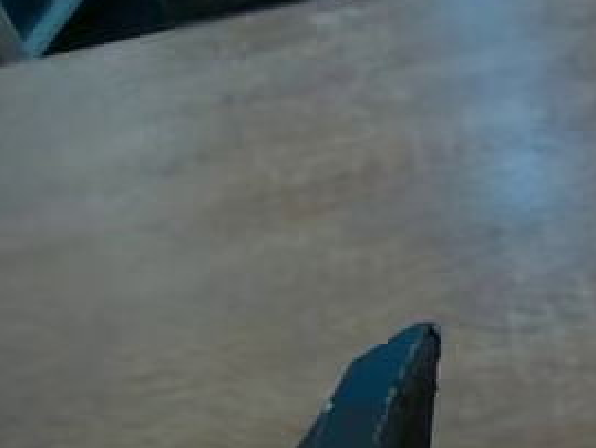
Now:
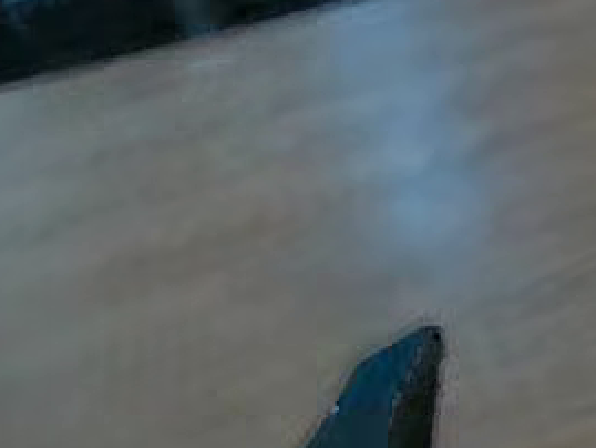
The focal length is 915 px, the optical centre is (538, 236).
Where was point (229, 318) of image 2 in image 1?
[340, 256]
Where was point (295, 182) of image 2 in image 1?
[410, 132]
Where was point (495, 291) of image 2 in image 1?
out of view
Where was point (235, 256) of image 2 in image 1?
[349, 198]
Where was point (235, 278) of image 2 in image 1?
[348, 219]
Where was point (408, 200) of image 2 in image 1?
[519, 154]
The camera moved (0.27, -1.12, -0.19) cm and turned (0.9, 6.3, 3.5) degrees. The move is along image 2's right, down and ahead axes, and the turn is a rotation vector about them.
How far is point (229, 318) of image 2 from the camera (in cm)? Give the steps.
In image 1: (340, 256)
Lens distortion: small
Without the rotation = (340, 256) rotated by (-0.9, -6.3, -3.5) degrees = (234, 287)
Disparity in y = 287 − 318 = -31 px
Pixels from centre = 287 − 236 = 51 px
Depth = (focal length × move down − pixels from centre × move ahead) ÷ disparity = (915 × (-1.12) − 51 × (-0.19)) ÷ (-31) = (-1024.8 − (-9.69)) ÷ (-31) = -1015.11 ÷ (-31) = 32.7 cm
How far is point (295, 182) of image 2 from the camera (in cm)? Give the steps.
In image 1: (410, 132)
Lens distortion: small
Without the rotation = (410, 132) rotated by (-0.9, -6.3, -3.5) degrees = (300, 156)
Disparity in y = 156 − 182 = -26 px
Pixels from centre = 156 − 236 = -80 px
Depth = (focal length × move down − pixels from centre × move ahead) ÷ disparity = (915 × (-1.12) − (-80) × (-0.19)) ÷ (-26) = (-1024.8 − 15.2) ÷ (-26) = -1040 ÷ (-26) = 40.0 cm
